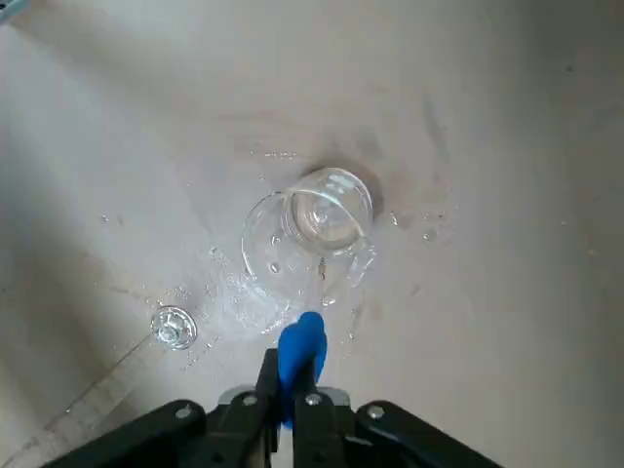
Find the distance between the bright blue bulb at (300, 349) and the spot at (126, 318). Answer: About 421 mm.
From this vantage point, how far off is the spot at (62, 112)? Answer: About 411 mm.
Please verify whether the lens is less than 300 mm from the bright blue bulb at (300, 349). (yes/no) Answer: Yes.
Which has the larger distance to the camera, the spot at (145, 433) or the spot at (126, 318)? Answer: The spot at (126, 318).
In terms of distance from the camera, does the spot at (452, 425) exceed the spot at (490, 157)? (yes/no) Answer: Yes.
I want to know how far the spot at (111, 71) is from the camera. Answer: About 385 mm.
